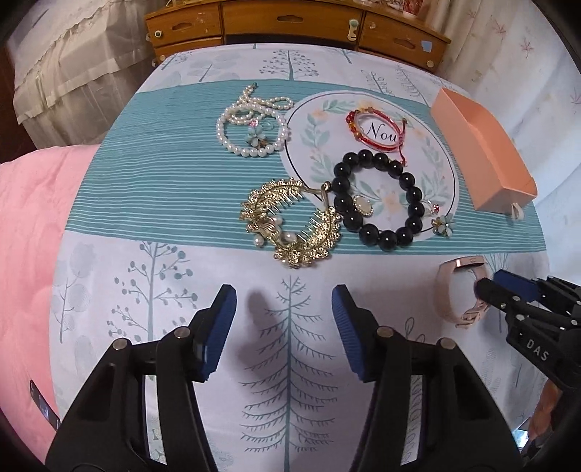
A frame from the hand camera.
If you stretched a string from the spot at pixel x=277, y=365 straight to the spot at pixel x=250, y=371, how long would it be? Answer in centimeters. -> Around 1.8 cm
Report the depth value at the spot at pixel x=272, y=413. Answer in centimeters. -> Around 10.9 cm
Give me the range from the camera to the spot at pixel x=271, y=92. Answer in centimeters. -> Around 23.4 cm
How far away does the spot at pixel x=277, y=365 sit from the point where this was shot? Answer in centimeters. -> Around 12.4 cm
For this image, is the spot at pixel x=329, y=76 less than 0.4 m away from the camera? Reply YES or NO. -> YES
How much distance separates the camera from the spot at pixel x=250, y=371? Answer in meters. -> Around 0.122 m
